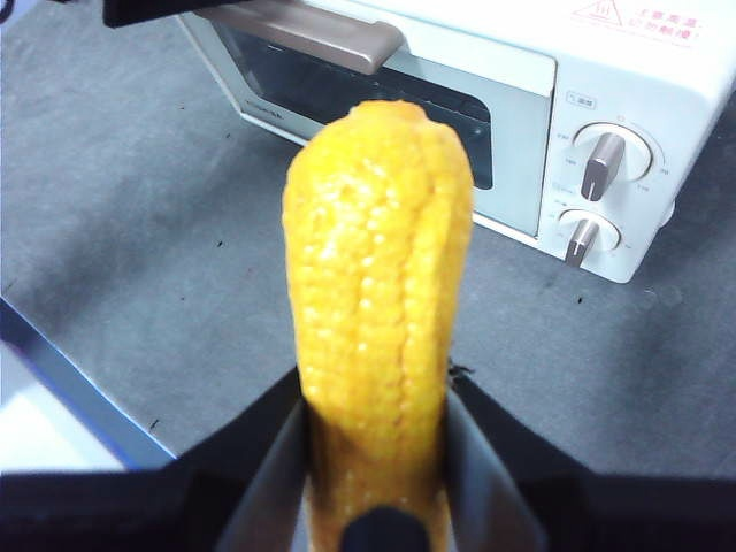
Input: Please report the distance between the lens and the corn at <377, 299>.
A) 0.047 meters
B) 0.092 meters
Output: B) 0.092 meters
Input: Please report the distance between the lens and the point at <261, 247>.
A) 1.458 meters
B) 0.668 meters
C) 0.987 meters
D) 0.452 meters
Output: D) 0.452 meters
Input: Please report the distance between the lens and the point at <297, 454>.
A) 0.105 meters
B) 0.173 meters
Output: A) 0.105 meters
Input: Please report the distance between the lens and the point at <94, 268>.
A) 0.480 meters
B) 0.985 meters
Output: A) 0.480 meters
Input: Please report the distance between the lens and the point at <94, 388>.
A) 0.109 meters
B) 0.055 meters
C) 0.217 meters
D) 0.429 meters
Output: D) 0.429 meters
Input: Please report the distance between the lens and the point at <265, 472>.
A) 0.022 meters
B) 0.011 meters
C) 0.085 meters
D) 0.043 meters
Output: C) 0.085 meters
